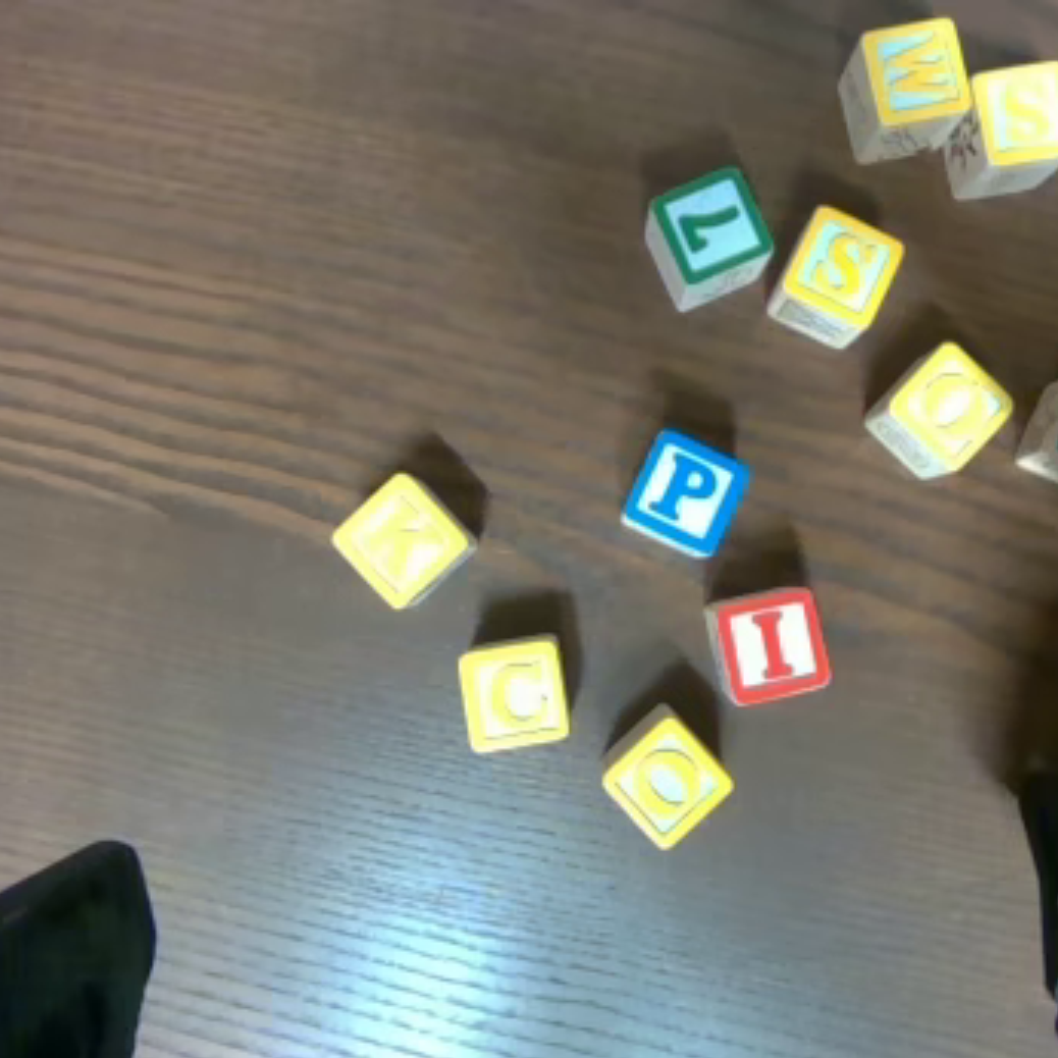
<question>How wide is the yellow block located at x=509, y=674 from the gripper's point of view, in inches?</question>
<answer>I'd estimate 1.1 in.</answer>
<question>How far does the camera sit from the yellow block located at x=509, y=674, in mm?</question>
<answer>296 mm.</answer>
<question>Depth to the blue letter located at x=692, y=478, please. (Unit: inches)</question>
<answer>Close to 11.8 in.</answer>
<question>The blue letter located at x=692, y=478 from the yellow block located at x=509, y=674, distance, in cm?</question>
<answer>Roughly 8.0 cm.</answer>
